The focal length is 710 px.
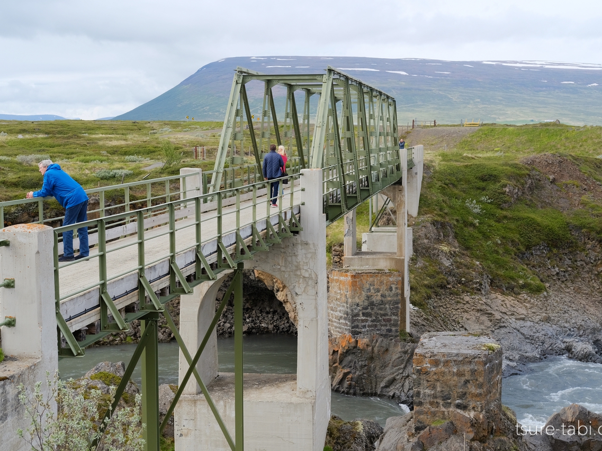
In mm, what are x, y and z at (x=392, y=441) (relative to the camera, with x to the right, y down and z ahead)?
(2146, 5090, 16721)

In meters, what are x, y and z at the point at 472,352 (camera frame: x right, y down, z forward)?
(4.14, 3.08, 17.13)

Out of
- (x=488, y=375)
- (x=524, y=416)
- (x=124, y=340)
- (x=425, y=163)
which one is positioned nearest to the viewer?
(x=488, y=375)

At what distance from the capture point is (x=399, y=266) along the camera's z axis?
32.0 metres

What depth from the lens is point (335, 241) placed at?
3840cm

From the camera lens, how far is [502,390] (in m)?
30.0

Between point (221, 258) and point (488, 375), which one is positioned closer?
point (221, 258)

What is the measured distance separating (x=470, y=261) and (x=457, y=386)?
2430cm

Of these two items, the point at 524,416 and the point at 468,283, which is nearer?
the point at 524,416

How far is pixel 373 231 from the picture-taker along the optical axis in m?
37.4

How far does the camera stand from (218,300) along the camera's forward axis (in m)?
41.8

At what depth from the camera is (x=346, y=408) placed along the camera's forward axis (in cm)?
2797

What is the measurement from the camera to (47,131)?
74607 millimetres

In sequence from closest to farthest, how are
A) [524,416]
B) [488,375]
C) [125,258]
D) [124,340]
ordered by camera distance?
[125,258] → [488,375] → [524,416] → [124,340]

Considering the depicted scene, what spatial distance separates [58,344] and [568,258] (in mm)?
41132

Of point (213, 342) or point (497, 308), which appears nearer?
point (213, 342)

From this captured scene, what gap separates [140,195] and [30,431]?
33408 mm

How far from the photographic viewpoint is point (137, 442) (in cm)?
784

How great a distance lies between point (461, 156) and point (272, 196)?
41.5 m

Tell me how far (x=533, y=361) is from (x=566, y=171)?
79.9ft

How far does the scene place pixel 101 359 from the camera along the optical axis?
32997 mm

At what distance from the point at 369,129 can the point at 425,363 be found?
12.8 meters

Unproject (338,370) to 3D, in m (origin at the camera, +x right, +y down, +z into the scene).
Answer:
(1.57, 6.17, 30.07)
